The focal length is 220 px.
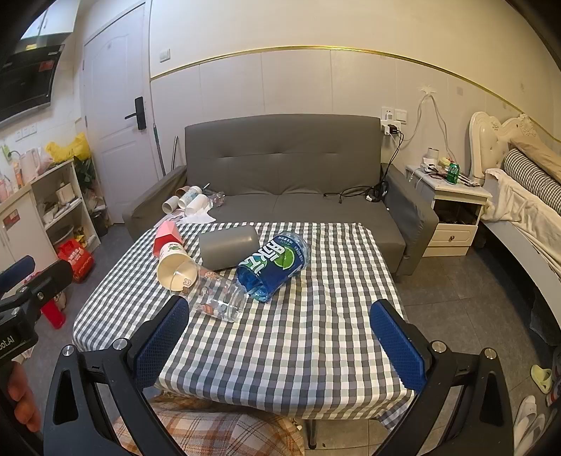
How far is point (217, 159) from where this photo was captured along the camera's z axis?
1.18 metres

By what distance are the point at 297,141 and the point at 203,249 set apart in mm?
929

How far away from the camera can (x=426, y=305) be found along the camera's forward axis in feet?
2.64

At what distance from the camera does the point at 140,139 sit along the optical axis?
127.1 cm

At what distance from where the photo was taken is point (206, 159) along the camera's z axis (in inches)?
46.89

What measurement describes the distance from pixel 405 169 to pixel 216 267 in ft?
4.24

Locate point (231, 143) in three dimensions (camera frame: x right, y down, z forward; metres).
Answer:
(-0.272, -0.475, 1.143)

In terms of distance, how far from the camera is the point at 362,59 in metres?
0.89

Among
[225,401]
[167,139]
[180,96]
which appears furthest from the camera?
[167,139]

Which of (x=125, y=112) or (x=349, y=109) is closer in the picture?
(x=349, y=109)

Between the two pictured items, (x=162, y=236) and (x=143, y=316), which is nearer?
(x=143, y=316)

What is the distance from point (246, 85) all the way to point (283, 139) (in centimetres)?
41.3

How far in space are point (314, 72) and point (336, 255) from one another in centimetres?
108.7

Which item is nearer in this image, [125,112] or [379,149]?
[379,149]

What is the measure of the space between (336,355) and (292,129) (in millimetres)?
1088

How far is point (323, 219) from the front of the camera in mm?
931

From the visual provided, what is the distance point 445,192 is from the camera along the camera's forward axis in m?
0.85

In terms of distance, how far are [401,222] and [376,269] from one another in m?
0.61

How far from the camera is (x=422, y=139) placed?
106.0 cm

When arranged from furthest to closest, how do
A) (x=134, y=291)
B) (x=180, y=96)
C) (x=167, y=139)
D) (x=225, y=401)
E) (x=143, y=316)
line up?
(x=167, y=139) > (x=180, y=96) > (x=134, y=291) > (x=143, y=316) > (x=225, y=401)

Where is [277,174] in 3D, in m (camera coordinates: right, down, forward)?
(-0.014, -0.290, 1.167)

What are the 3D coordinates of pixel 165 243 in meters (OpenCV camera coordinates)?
(-0.225, 0.029, 0.383)

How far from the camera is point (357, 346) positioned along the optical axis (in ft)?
0.77
